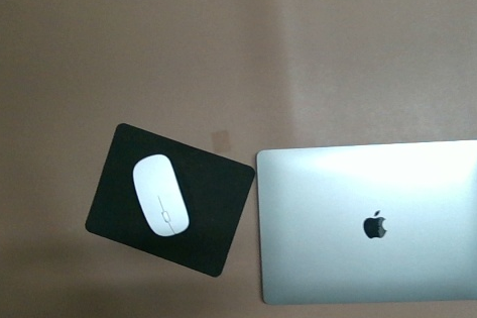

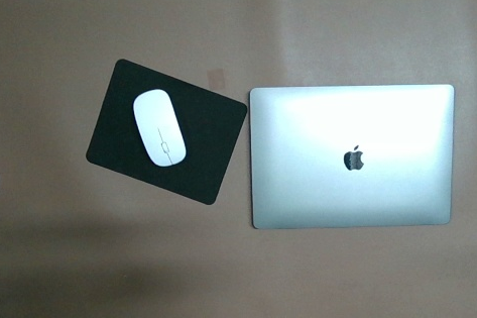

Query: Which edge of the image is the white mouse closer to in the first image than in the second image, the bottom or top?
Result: bottom
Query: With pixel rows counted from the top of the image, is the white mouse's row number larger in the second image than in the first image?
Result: no
